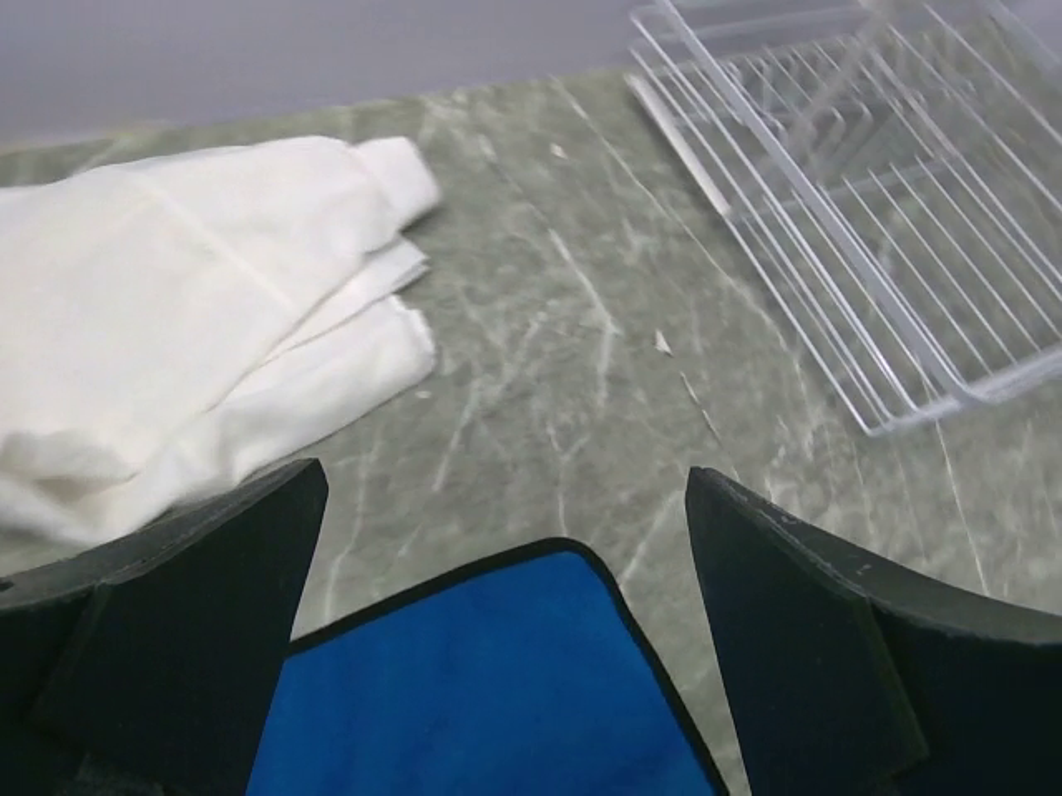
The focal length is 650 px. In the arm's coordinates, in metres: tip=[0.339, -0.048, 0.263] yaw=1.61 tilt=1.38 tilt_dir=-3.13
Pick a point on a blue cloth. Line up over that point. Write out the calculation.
Blue cloth: at (506, 684)
Going straight down, the gripper lands at: (456, 640)
Error right in the image ~ 0.029 m
Error up in the image ~ -0.022 m
Image right, in the arm's axes = (cos(yaw), sin(yaw)) = (cos(1.61), sin(1.61)) = (-0.039, 0.999)
Image up, in the arm's axes = (-sin(yaw), cos(yaw)) = (-0.999, -0.039)
Move = error right * image right + error up * image up = 0.029 * (-0.039, 0.999) + (-0.022) * (-0.999, -0.039) = (0.021, 0.030) m
Target = tip + move = (0.339, -0.048) + (0.021, 0.030) = (0.360, -0.018) m
Length of the move = sqrt(0.021**2 + 0.030**2) = 0.037 m
Already lined up (within 0.02 m)? 0.037 >= 0.02, so no
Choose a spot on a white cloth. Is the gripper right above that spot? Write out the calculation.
White cloth: at (196, 327)
Going straight down, the gripper lands at: (456, 640)
Error right in the image ~ -0.174 m
Error up in the image ~ 0.175 m
Image right, in the arm's axes = (cos(yaw), sin(yaw)) = (cos(1.61), sin(1.61)) = (-0.039, 0.999)
Image up, in the arm's axes = (-sin(yaw), cos(yaw)) = (-0.999, -0.039)
Move = error right * image right + error up * image up = -0.174 * (-0.039, 0.999) + 0.175 * (-0.999, -0.039) = (-0.168, -0.181) m
Target = tip + move = (0.339, -0.048) + (-0.168, -0.181) = (0.171, -0.229) m
Length of the move = sqrt((-0.168)**2 + (-0.181)**2) = 0.247 m
Lined up (within 0.02 m)? 0.247 >= 0.02, so no
